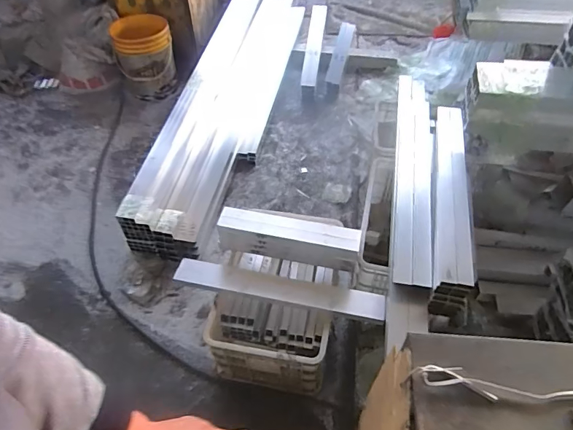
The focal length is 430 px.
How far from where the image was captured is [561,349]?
24.59 inches

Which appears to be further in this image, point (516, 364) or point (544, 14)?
point (544, 14)

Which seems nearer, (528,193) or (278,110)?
(528,193)

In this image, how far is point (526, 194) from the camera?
1.81 metres

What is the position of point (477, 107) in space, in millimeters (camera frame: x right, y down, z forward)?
(556, -313, 1251)

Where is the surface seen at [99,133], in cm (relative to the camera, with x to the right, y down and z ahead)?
(-92.8, -40.7, 213.5)

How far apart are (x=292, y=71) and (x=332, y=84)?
266 millimetres

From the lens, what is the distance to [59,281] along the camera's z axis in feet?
5.24

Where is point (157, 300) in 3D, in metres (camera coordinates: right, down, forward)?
(-0.466, 0.309, 1.551)

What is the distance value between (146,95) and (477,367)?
6.969ft

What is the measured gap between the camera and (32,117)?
2.20 metres

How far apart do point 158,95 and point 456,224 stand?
1.68 meters

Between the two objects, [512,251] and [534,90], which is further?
[512,251]

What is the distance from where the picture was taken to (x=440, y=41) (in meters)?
2.34

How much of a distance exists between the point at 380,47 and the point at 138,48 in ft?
4.59

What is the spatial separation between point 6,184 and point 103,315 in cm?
90.1

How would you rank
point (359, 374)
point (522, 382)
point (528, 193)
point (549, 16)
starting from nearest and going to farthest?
point (522, 382)
point (359, 374)
point (549, 16)
point (528, 193)

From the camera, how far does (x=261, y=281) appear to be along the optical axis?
49.35 inches

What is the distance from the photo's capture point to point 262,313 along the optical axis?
49.49 inches

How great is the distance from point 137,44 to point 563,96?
182.1cm

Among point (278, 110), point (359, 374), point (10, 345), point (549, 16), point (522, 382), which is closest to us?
point (10, 345)

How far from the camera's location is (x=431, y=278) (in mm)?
1099

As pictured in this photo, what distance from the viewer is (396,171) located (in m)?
1.61
